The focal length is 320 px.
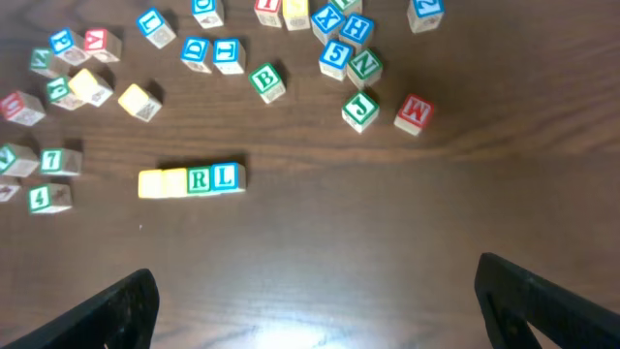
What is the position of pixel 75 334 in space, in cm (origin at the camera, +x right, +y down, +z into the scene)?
(-4.7, 3.3, 6.4)

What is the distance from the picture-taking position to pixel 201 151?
0.393 metres

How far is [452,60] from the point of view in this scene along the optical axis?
36.7 centimetres

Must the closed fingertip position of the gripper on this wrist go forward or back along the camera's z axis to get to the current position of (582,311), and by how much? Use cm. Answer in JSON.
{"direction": "back", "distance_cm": 3.5}

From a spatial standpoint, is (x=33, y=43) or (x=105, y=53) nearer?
(x=105, y=53)

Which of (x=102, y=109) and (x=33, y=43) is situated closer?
(x=102, y=109)

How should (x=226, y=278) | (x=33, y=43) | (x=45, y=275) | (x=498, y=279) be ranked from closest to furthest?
(x=498, y=279) < (x=226, y=278) < (x=45, y=275) < (x=33, y=43)

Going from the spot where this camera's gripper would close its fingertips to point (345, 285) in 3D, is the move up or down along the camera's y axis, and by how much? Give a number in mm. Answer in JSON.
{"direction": "down", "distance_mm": 90}

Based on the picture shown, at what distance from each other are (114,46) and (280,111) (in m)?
0.246

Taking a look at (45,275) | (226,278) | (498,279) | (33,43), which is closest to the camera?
(498,279)

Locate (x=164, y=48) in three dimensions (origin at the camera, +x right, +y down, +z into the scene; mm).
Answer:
(-193, -167, 421)

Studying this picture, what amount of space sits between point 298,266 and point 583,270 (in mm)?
295

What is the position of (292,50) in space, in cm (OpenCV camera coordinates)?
(-1.9, -15.4, 39.6)

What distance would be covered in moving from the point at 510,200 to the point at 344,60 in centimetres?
23.6

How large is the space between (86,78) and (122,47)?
68 millimetres

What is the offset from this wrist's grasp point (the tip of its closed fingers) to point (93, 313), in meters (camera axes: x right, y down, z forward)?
(-0.047, -0.003, -0.025)

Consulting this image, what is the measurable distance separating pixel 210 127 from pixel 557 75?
0.408 meters

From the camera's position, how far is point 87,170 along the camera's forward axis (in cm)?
41.2

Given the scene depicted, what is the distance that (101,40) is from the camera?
15.77 inches

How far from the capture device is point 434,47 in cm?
37.2

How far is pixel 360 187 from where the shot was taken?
1.184 ft

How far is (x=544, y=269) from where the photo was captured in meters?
0.323

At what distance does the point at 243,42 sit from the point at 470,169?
12.47 inches

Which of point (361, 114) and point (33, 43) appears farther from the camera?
point (33, 43)

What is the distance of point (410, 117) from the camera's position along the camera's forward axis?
1.094 feet

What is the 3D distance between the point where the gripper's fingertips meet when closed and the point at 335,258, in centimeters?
26.8

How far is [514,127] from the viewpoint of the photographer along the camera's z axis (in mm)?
347
